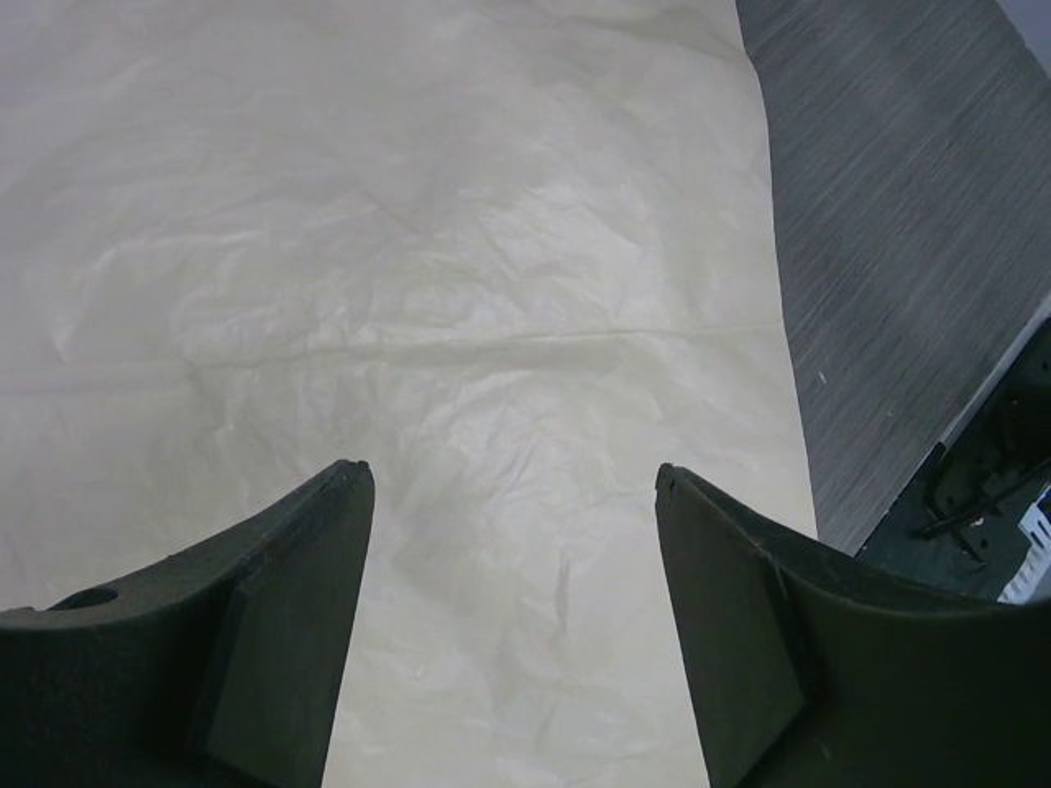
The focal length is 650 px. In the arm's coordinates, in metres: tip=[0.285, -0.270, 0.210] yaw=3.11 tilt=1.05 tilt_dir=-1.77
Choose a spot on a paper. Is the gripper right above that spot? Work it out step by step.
Paper: pixel (444, 242)
Spot straight below the gripper: (411, 486)
Gap right in the picture ≈ 0.014 m
Gap up in the picture ≈ 0.132 m
Picture right, in the arm's axes = (cos(yaw), sin(yaw)) = (cos(3.11), sin(3.11)) = (-1.000, 0.032)
Picture up, in the arm's axes = (-sin(yaw), cos(yaw)) = (-0.032, -1.000)
Move = gap right × picture right + gap up × picture up = 0.014 × (-1.000, 0.032) + 0.132 × (-0.032, -1.000) = (-0.018, -0.132) m
New position = tip + move = (0.285, -0.270) + (-0.018, -0.132) = (0.267, -0.402) m
Distance to move = √((-0.018)² + (-0.132)²) = 0.133 m
Lined up (within 0.02 m)? 0.133 ≥ 0.02, so no
